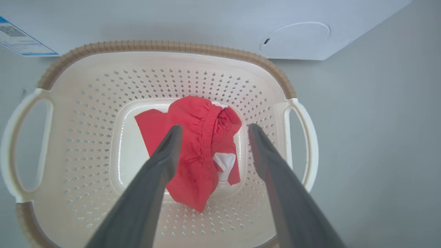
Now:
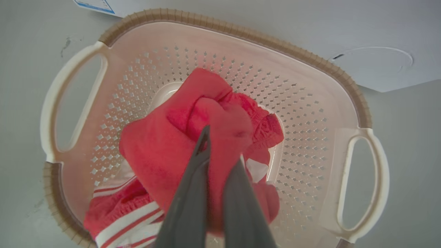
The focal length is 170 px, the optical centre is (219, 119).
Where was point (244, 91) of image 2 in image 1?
[197, 92]
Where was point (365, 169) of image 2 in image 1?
[327, 132]
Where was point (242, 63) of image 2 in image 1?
[179, 71]
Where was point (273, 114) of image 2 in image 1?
[228, 107]
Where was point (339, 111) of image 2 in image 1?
[271, 90]
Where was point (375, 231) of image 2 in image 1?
[351, 184]
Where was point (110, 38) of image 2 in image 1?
[47, 82]
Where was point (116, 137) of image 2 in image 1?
[82, 166]
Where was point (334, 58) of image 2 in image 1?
[264, 43]
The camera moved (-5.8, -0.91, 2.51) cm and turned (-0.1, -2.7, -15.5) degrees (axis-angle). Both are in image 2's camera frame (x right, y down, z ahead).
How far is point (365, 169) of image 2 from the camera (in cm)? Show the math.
Match in image 1: (327, 132)
Lens distortion: too large to triangulate
Estimated depth: about 33.4 cm
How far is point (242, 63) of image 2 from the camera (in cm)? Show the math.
Match in image 1: (179, 71)
Lens distortion: small
With the camera's turn undone = (179, 71) rotated by (0.1, 2.7, 15.5) degrees = (201, 63)
Shift in x = 201 - 242 = -41 px
Pixels from centre = 201 - 219 = -18 px
Depth = (focal length * move right - pixels from centre * move ahead) / shift = (170 * (-5.8) - (-18) * 2.51) / (-41) = (-986 - (-45.18)) / (-41) = -940.82 / (-41) = 22.9 cm
